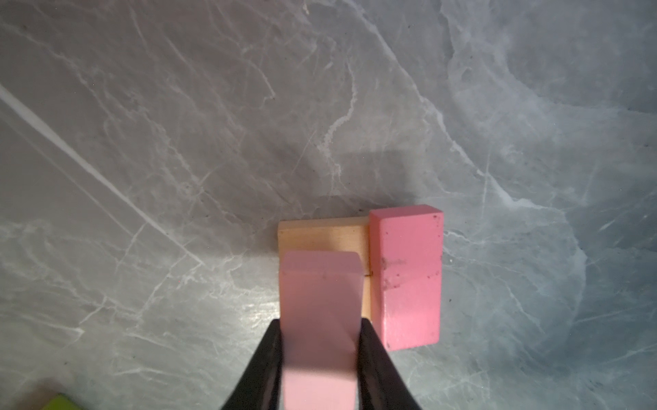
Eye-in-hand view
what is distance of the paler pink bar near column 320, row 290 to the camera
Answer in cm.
~7.9 centimeters
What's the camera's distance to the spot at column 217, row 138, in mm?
~109 millimeters
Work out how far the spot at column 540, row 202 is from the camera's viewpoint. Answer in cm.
~13.6 centimeters
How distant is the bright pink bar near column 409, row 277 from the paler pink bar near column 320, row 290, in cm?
~4.5 centimeters
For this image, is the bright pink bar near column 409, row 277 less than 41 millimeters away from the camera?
no
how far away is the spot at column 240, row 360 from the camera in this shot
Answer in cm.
~13.2 centimeters
